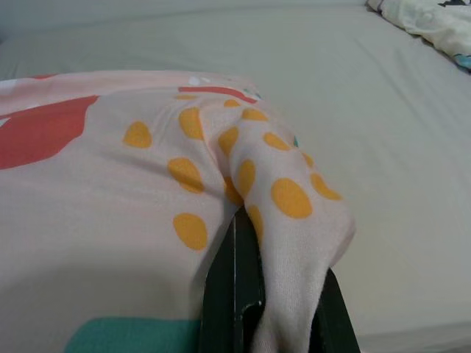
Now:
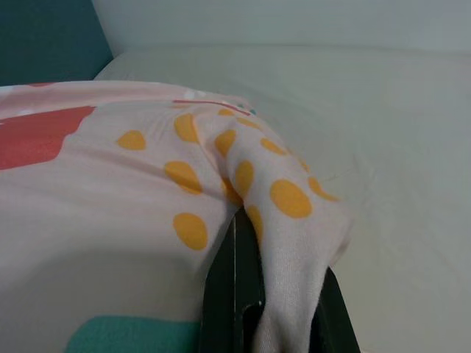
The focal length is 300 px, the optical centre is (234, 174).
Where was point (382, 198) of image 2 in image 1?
[305, 144]
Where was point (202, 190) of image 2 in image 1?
moved
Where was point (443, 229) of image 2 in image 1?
[355, 159]
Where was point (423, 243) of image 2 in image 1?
[342, 174]
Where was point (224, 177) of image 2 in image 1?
moved
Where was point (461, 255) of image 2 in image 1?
[370, 176]
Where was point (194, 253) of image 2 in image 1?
moved
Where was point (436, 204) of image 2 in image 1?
[347, 140]
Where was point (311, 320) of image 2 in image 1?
on the gripper
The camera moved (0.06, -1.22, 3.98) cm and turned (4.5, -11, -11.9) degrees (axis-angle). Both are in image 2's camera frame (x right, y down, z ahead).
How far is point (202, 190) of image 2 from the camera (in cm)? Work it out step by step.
Match in image 1: it moved, so can't triangulate
Estimated depth ≈ 11.3 cm
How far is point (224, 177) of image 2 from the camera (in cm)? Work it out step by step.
Match in image 1: it moved, so can't triangulate
Estimated depth ≈ 11.5 cm
